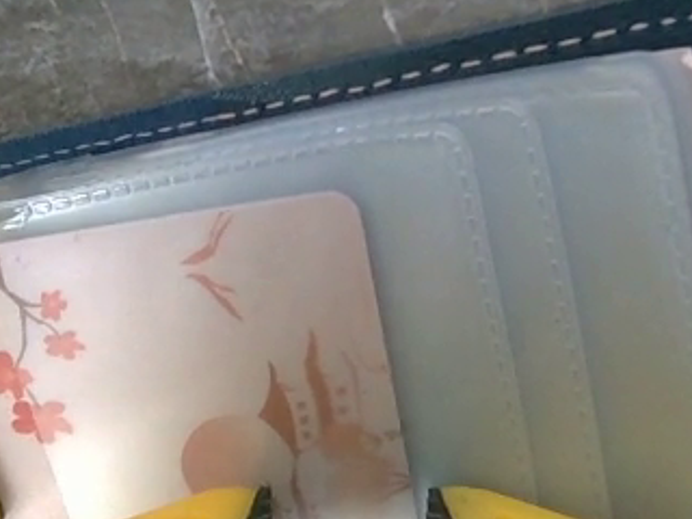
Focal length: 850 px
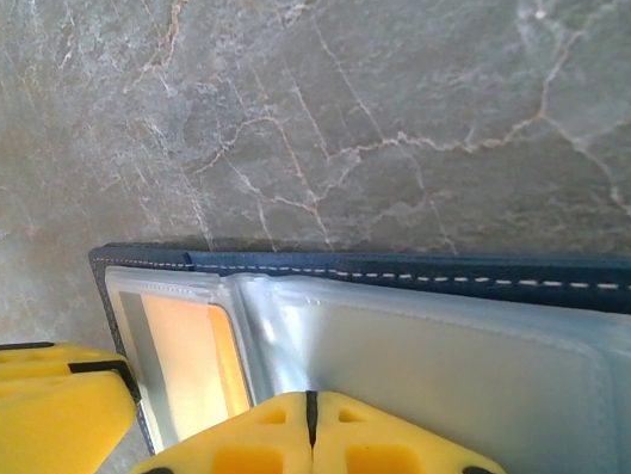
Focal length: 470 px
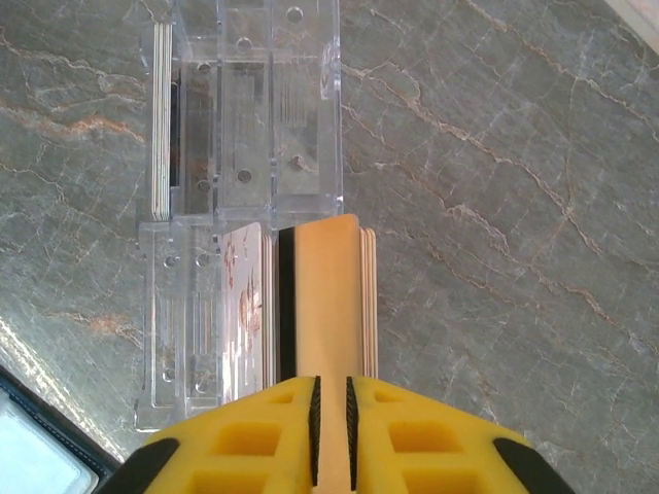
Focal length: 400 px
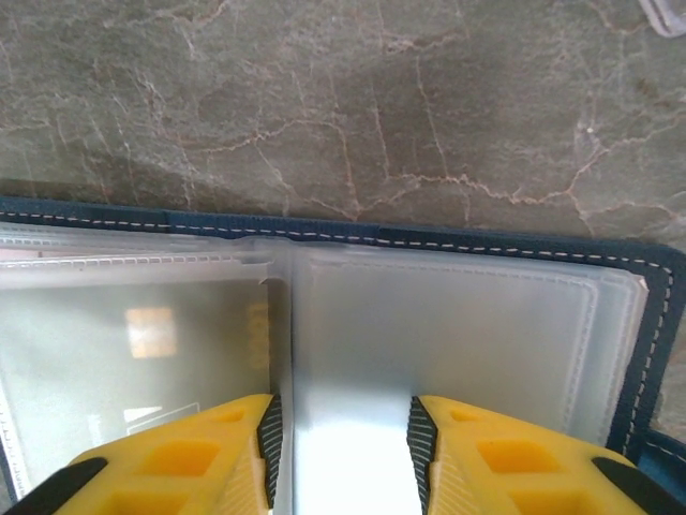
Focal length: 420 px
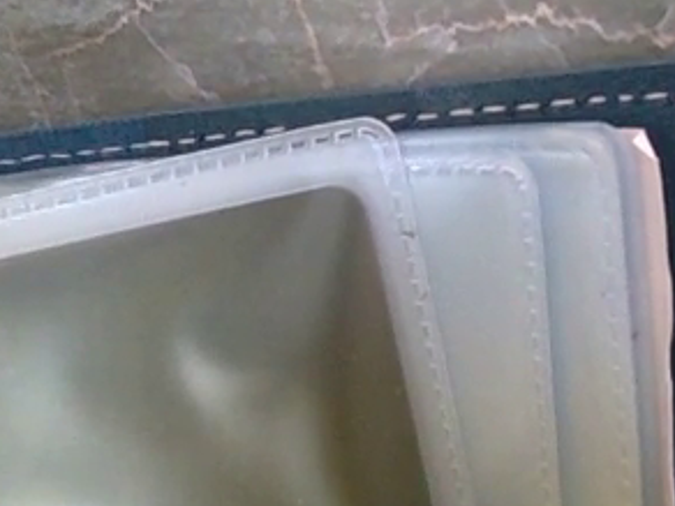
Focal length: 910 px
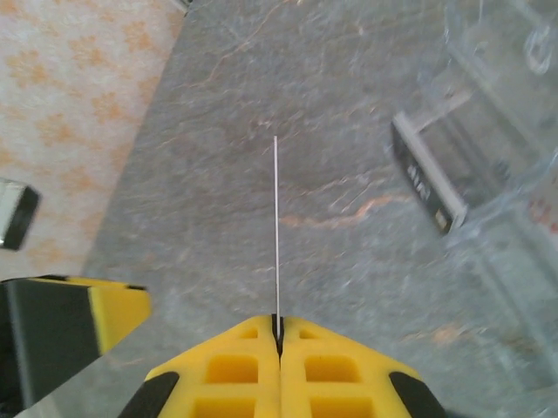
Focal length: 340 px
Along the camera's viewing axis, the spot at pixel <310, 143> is 34.9 centimetres out.
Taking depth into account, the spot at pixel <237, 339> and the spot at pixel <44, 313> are 14.0 centimetres apart.
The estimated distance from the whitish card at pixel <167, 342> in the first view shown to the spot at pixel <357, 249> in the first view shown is 2.3 centimetres.
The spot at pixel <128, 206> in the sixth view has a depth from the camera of 53.4 centimetres.
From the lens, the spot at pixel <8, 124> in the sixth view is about 50.6 centimetres away.
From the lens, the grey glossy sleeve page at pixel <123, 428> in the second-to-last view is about 9.6 centimetres away.
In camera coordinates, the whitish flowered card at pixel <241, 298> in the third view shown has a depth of 14.5 centimetres.
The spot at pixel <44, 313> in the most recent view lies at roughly 16.5 centimetres from the camera.
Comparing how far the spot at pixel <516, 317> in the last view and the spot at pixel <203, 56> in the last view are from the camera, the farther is the spot at pixel <203, 56> in the last view.
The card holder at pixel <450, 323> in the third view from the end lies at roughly 8.3 centimetres from the camera.
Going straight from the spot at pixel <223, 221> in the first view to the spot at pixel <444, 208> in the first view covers 2.2 centimetres.
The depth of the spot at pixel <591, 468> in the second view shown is 6.1 centimetres.
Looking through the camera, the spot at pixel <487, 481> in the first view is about 8.8 centimetres away.
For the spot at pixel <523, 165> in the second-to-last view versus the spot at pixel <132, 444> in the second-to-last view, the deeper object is the spot at pixel <132, 444> in the second-to-last view.
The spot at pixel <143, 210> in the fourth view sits 8.9 centimetres from the camera.
